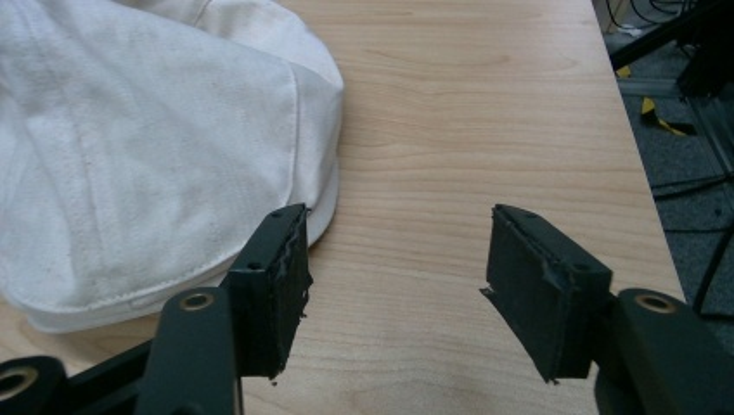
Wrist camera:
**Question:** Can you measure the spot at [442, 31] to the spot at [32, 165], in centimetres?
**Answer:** 25.6 cm

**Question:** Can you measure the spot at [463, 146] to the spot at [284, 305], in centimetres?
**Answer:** 15.9 cm

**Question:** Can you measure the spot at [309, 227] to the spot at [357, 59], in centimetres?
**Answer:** 15.5 cm

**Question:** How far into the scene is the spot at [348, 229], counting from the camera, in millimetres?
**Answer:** 181 mm

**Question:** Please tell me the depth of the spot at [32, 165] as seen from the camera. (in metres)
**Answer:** 0.129 m

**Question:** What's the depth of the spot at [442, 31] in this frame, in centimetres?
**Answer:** 27.9 cm

